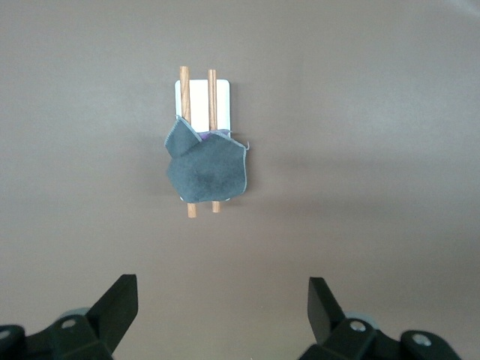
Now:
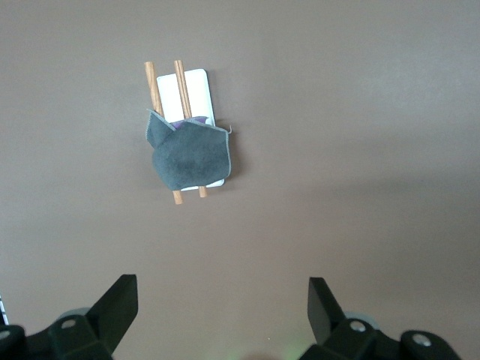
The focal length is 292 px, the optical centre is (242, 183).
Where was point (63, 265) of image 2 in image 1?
[35, 268]
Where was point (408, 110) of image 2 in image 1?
[413, 150]
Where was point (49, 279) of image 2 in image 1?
[15, 282]
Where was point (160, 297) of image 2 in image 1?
[143, 309]
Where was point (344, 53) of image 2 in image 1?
[364, 88]
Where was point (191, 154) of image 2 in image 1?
[213, 167]
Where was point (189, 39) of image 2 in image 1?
[216, 47]
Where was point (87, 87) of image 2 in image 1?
[96, 77]
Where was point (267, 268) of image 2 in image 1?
[261, 286]
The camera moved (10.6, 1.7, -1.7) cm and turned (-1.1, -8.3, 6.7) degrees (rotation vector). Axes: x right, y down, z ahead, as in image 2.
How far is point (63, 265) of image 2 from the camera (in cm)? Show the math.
In image 1: (35, 268)
Lens distortion: small
With the camera's turn undone = (35, 268) rotated by (1.1, 8.3, -6.7) degrees = (104, 274)
Disparity in x = 104 − 63 = 41 px
Pixels from centre = 104 − 242 = -138 px
Depth = (focal length × move right − pixels from centre × move ahead) ÷ disparity = (292 × 10.6 − (-138) × (-1.7)) ÷ 41 = (3095.2 − 234.6) ÷ 41 = 2860.6 ÷ 41 = 69.8 cm
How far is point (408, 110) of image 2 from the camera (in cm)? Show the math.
In image 1: (413, 150)
Lens distortion: small
With the camera's turn undone = (413, 150) rotated by (1.1, 8.3, -6.7) degrees = (470, 116)
Disparity in x = 470 − 408 = 62 px
Pixels from centre = 470 − 242 = 228 px
Depth = (focal length × move right − pixels from centre × move ahead) ÷ disparity = (292 × 10.6 − 228 × (-1.7)) ÷ 62 = (3095.2 − (-387.6)) ÷ 62 = 3482.8 ÷ 62 = 56.2 cm
